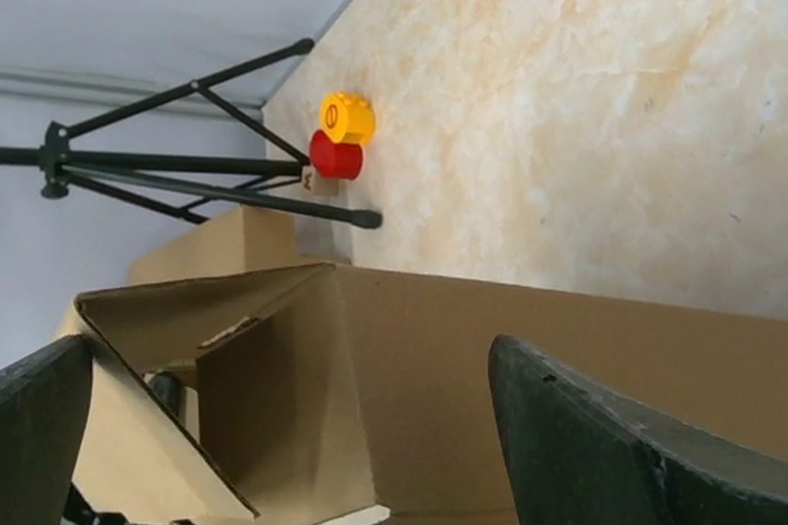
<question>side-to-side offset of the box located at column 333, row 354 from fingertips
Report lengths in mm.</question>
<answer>right: 10 millimeters</answer>
